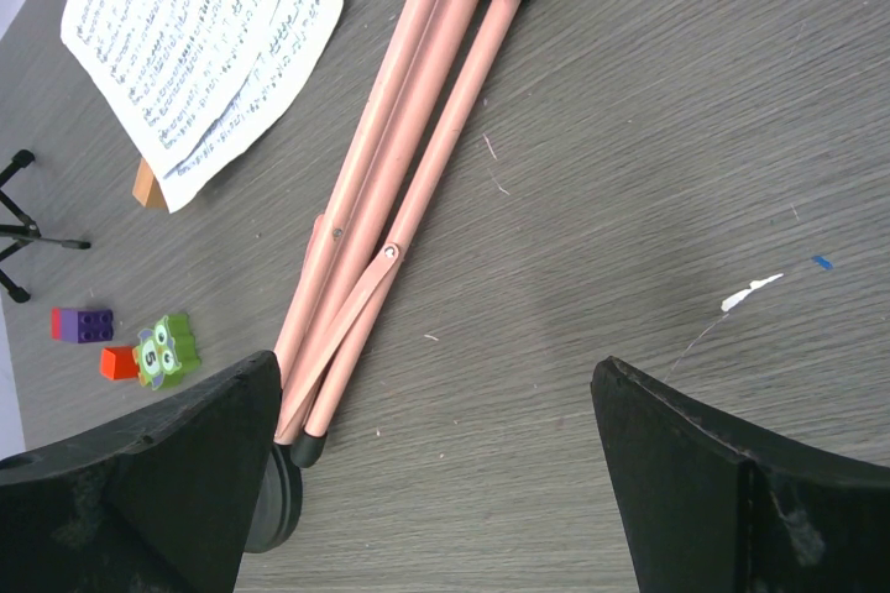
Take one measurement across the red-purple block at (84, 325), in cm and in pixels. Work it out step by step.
Physical span ≈ 5.8 cm
Opposite edges: (52, 325), (111, 325)
Span in the image = 111 - 52 = 59 px
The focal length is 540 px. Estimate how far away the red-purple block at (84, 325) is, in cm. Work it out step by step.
Distance from the camera = focal length · physical span / span in the image = 540 · 5.8 / 59 = 53.1 cm
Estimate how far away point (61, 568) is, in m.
0.065
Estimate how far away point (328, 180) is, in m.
0.361
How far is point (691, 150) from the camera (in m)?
0.238
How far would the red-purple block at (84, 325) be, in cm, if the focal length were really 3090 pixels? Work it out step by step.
Distance from the camera = focal length · physical span / span in the image = 3090 · 5.8 / 59 = 303.8 cm
